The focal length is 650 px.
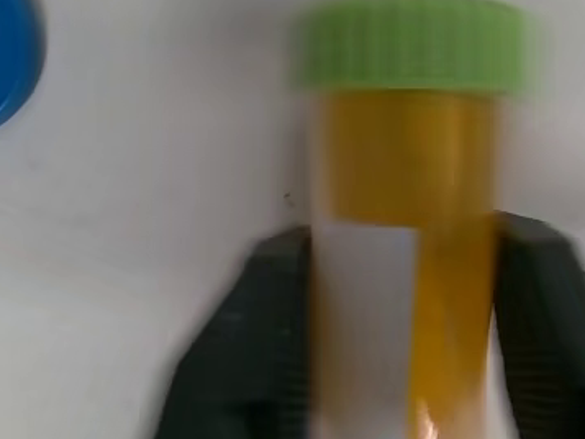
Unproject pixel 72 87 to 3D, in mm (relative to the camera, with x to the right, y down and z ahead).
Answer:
(-39, -24, 121)

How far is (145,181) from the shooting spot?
0.122 m

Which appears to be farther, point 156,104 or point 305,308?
point 156,104

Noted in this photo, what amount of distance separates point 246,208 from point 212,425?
57 millimetres

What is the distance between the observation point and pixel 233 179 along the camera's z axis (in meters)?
0.119

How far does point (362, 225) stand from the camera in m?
0.087

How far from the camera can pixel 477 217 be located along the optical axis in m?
0.087

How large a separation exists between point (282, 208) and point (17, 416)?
2.68 inches

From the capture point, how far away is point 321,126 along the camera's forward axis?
0.088 metres

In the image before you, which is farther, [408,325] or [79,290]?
[79,290]

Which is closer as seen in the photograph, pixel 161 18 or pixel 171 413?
pixel 171 413

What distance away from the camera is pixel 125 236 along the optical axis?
4.87 inches

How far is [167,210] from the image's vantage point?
0.122 m

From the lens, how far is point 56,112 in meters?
0.122

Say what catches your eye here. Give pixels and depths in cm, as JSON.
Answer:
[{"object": "yellow-filled test tube", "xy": [410, 212], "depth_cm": 8.5}]

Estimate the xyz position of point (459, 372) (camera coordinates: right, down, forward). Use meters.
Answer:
(0.024, 0.022, 0.091)

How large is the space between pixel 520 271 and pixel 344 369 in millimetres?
28

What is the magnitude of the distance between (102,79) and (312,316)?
61mm
